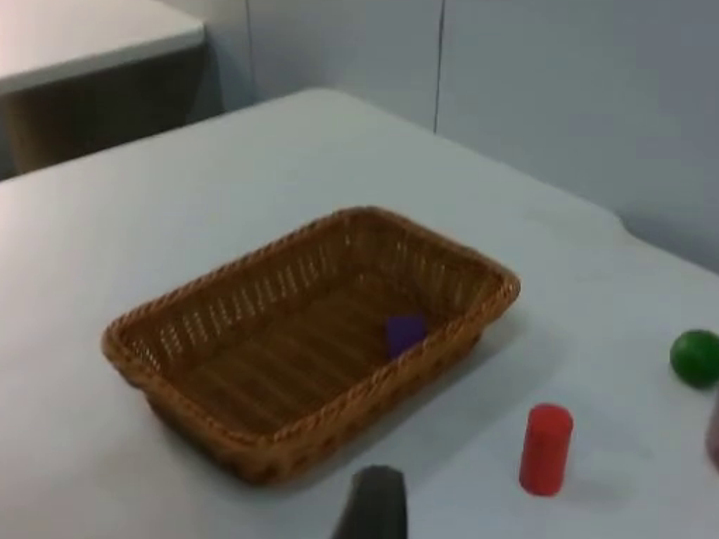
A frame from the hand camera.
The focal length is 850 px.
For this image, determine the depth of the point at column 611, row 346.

717mm

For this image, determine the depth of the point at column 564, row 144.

937mm

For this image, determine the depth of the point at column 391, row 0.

1071mm

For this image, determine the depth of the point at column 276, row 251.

728mm

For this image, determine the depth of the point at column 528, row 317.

751mm

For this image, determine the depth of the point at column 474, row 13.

973mm

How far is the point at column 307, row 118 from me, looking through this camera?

1125mm

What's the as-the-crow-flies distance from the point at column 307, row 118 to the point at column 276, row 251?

437mm

